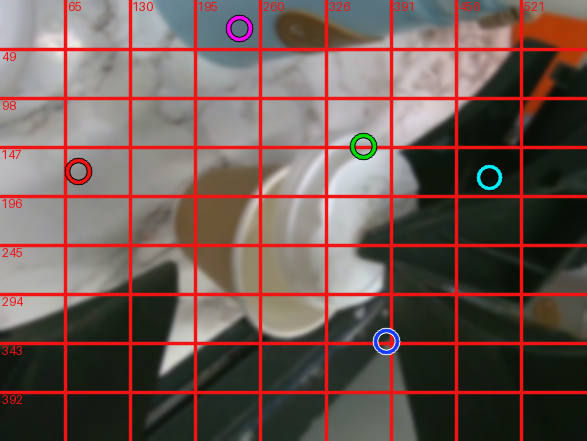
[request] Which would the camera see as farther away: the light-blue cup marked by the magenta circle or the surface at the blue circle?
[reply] The surface at the blue circle.
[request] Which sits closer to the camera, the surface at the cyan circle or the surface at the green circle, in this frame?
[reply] The surface at the green circle.
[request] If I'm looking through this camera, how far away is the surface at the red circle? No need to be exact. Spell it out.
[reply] Eighteen centimetres.
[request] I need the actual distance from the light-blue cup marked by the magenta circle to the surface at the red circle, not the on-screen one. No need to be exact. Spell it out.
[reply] Eleven centimetres.
